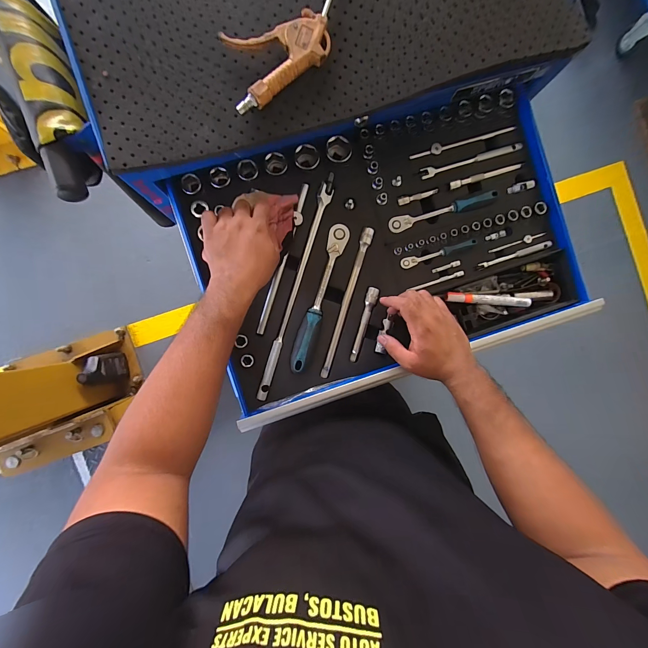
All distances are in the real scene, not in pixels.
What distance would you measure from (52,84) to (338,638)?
0.669m

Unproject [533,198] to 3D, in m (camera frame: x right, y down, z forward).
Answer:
(0.352, -0.210, 0.501)

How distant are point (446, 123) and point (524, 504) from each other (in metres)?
0.563

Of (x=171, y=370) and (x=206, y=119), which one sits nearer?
(x=171, y=370)

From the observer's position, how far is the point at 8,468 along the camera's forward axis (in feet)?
3.482

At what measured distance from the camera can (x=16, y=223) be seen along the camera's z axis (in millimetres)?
1323

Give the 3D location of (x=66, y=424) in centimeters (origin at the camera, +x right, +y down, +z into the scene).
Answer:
(-85.6, 33.5, 99.4)

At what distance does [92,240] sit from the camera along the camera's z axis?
141.0cm

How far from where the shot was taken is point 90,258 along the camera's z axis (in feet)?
4.711

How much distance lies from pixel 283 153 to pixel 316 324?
268 mm

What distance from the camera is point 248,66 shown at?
39.4 centimetres

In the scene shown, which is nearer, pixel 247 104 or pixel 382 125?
pixel 247 104

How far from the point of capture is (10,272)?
1.372 m

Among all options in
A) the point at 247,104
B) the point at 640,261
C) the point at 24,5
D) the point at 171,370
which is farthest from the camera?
the point at 640,261

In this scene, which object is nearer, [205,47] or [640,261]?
[205,47]

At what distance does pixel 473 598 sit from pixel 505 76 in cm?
61.7

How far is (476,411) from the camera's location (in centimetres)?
38.5

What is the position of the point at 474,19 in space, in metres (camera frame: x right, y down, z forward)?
(0.198, -0.402, 0.394)

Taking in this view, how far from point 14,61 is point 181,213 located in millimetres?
268

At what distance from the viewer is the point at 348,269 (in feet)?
1.582

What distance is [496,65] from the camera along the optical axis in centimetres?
39.4

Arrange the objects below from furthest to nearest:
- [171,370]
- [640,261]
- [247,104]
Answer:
[640,261] > [247,104] > [171,370]

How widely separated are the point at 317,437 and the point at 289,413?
0.058m
